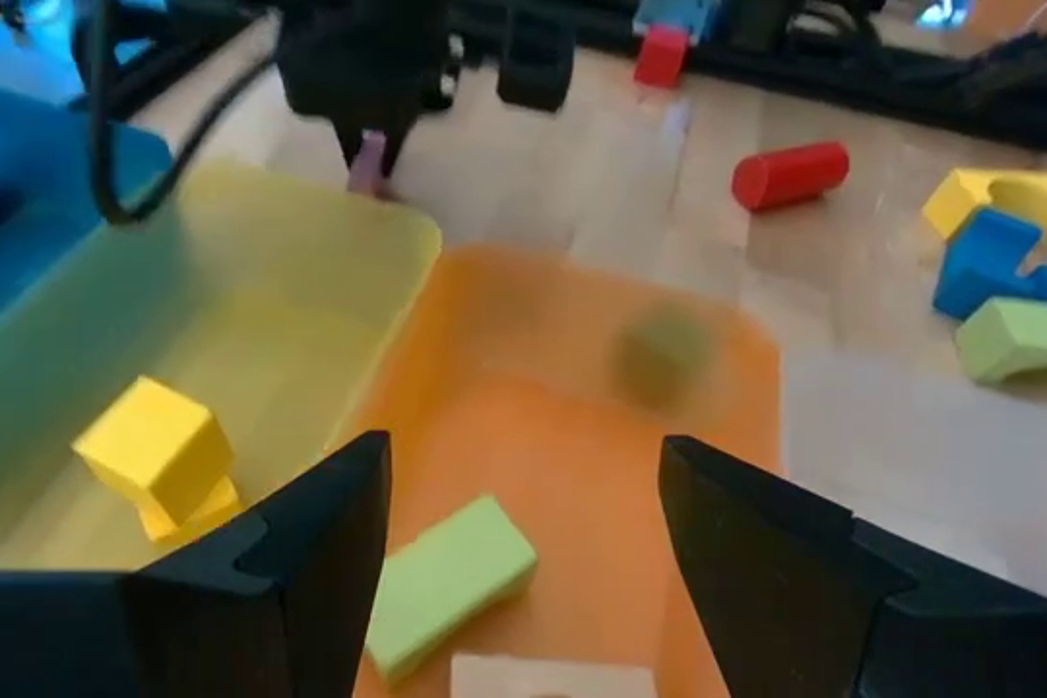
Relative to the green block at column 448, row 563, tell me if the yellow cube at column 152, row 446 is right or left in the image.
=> left
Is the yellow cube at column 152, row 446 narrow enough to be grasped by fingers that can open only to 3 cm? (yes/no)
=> No
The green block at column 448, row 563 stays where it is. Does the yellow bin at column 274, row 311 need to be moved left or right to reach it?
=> right
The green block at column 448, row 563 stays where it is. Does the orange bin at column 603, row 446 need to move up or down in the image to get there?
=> down
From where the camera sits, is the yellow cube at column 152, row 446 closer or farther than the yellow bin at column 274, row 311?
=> closer
